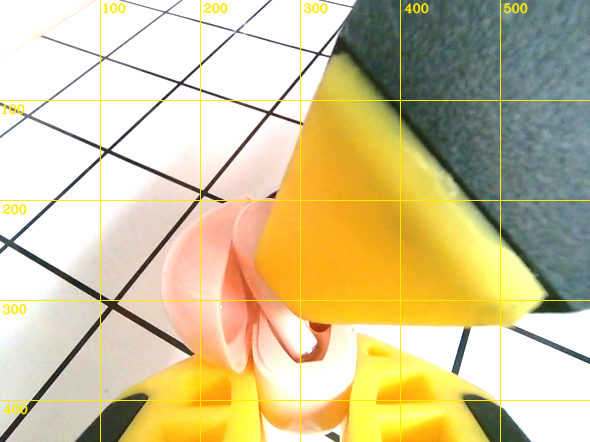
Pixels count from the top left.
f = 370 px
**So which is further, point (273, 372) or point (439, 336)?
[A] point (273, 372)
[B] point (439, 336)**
B

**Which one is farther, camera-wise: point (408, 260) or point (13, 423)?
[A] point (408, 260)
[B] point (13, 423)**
B

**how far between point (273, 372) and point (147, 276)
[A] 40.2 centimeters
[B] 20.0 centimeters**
B

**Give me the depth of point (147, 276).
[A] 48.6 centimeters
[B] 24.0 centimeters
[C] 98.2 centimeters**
B

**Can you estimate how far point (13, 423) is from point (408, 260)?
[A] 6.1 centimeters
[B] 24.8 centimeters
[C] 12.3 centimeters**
B

